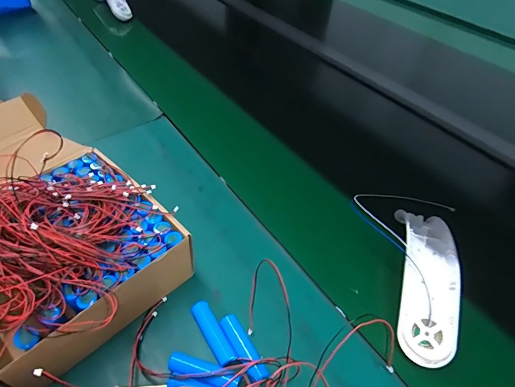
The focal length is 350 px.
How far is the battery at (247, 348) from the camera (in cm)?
34.0
